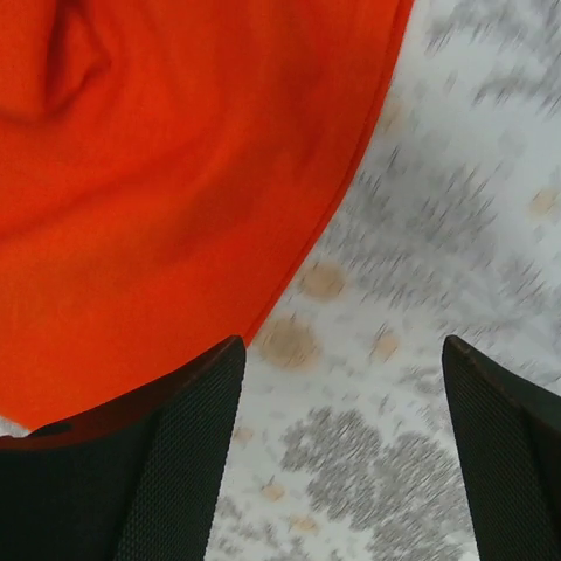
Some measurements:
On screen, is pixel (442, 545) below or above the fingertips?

below

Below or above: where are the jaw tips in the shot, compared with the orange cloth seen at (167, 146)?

below

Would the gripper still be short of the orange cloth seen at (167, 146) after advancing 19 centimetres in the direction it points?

no

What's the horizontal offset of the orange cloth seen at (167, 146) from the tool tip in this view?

7.9 centimetres left

